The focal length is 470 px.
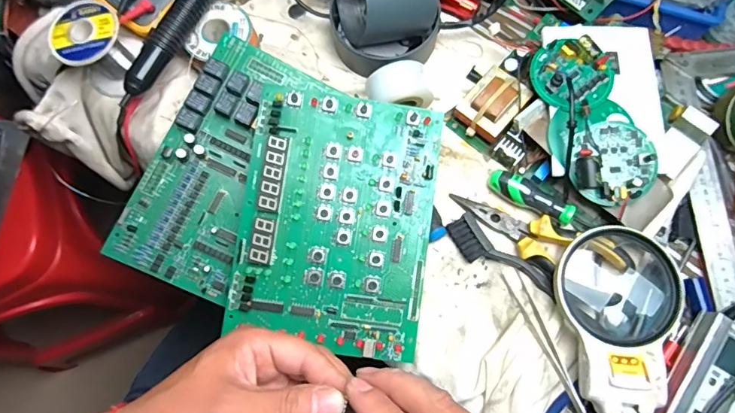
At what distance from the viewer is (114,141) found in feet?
1.623

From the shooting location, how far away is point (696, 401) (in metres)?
0.367

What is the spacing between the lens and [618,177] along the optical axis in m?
0.398

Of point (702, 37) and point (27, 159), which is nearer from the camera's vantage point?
point (702, 37)

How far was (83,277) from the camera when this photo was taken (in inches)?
28.94

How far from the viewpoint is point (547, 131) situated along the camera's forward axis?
16.31 inches

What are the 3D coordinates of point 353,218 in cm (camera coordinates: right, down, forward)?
(-1.2, 1.0, 39.9)

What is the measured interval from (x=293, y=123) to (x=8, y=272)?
515 mm

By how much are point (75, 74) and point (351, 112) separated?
0.290m

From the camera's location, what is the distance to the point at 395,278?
0.397 meters

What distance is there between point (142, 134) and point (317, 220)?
21.0 cm

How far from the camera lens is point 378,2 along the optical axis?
0.403 meters

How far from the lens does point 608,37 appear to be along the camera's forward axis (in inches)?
17.03

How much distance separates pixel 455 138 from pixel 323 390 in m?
0.279

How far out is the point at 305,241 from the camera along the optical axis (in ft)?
1.296

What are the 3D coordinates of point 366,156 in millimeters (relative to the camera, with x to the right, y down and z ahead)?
(-1, -43, 405)

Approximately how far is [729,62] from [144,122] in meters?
0.571

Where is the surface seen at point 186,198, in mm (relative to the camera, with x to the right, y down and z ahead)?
(-161, -7, 416)

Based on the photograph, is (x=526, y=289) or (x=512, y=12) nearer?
(x=526, y=289)

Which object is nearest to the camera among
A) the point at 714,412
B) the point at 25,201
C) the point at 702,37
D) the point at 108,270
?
the point at 714,412

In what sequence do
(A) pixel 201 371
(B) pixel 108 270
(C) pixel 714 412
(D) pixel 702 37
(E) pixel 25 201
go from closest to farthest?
(A) pixel 201 371, (C) pixel 714 412, (D) pixel 702 37, (E) pixel 25 201, (B) pixel 108 270

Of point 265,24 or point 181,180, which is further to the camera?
point 265,24

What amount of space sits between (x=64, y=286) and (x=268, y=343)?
1.931 ft
